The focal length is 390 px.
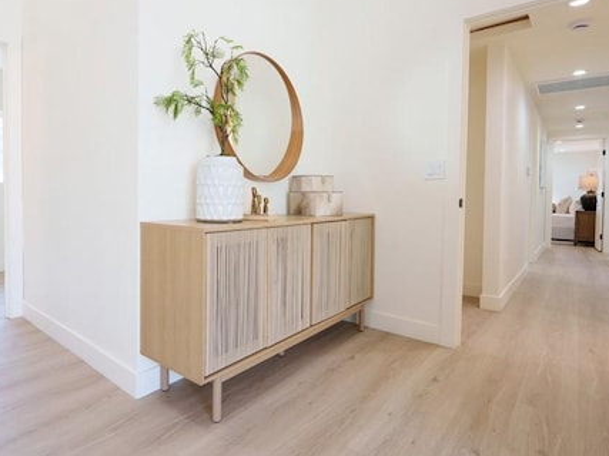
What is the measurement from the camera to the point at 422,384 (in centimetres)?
202

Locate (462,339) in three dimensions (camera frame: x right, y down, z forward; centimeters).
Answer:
(99, 70, 264)

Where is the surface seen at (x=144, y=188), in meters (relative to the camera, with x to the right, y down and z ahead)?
(-0.73, -0.18, 1.68)

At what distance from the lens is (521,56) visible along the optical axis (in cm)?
352

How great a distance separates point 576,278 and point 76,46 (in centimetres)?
535

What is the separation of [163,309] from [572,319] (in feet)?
9.97

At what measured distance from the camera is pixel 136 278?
5.65ft

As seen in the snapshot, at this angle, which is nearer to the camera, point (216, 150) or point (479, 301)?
point (216, 150)

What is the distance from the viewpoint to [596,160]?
1113cm

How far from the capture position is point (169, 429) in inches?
60.0

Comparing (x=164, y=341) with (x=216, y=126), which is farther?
(x=216, y=126)

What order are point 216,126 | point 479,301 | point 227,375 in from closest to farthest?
point 227,375 < point 216,126 < point 479,301

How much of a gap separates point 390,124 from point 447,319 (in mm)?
1287

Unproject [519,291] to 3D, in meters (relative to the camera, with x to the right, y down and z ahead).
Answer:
(2.08, 0.60, 4.06)

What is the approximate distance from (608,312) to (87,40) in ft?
13.8

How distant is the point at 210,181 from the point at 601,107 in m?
6.09

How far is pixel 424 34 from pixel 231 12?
1222 mm

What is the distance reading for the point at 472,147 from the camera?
12.3ft

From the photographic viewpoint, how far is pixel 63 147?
2.09 metres

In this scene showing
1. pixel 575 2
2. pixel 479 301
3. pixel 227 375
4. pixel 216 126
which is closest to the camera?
pixel 227 375

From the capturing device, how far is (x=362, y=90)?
269 centimetres

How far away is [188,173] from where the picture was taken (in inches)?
73.8

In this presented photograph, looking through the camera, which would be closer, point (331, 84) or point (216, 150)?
point (216, 150)
